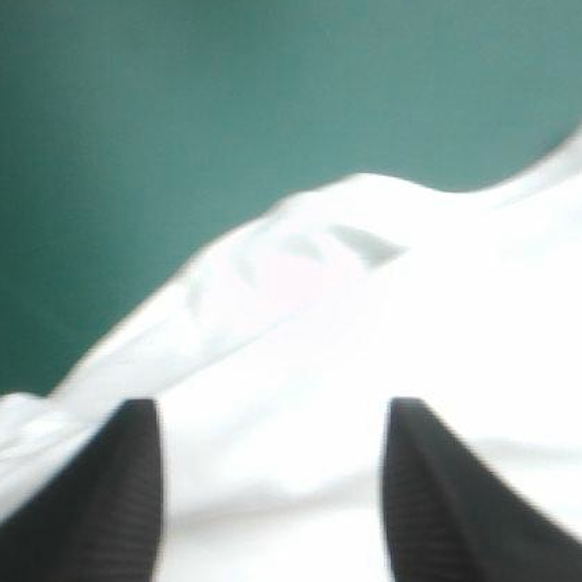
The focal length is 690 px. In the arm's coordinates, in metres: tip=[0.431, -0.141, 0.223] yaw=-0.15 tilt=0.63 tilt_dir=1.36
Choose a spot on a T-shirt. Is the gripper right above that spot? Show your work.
T-shirt: pixel (543, 303)
Going straight down, the gripper lands at: (261, 449)
Gap right in the picture ≈ 0.109 m
Gap up in the picture ≈ 0.052 m
Picture right, in the arm's axes = (cos(yaw), sin(yaw)) = (cos(-0.15), sin(-0.15)) = (0.989, -0.149)
Picture up, in the arm's axes = (-sin(yaw), cos(yaw)) = (0.149, 0.989)
Move = gap right × picture right + gap up × picture up = 0.109 × (0.989, -0.149) + 0.052 × (0.149, 0.989) = (0.116, 0.035) m
Target = tip + move = (0.431, -0.141) + (0.116, 0.035) = (0.547, -0.106) m
Length of the move = √(0.116² + 0.035²) = 0.121 m
Lined up (within 0.02 m)? 0.121 ≥ 0.02, so no
